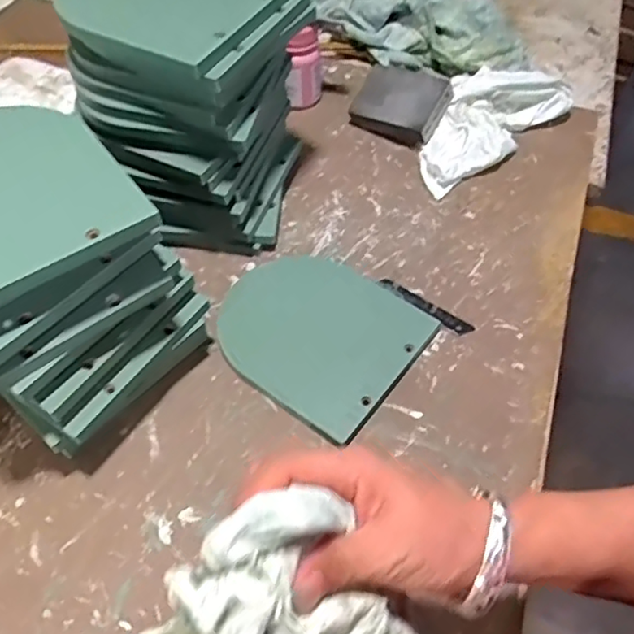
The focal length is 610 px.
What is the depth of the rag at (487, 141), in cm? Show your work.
Endpoints: (424, 182), (562, 80)
Physical size ≈ 19.2 cm
Size in pixels = √((562 - 424)² + (182 - 80)²) = 172 px
Distance = focal length · physical size / size in pixels = 610 · 19.2 / 172 = 68.1 cm
